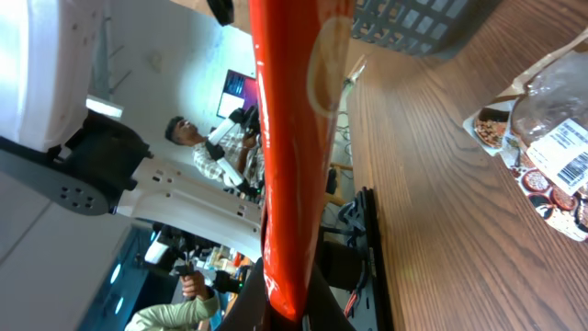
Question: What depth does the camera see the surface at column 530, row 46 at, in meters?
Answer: 0.32 meters

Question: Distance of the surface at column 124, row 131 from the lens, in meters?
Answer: 0.34 meters

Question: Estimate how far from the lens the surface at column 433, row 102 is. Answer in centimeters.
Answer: 45 centimeters

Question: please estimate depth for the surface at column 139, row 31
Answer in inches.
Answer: 144 inches

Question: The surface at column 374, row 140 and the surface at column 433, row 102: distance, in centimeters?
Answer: 17 centimeters

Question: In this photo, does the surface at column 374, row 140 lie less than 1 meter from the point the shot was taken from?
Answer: yes

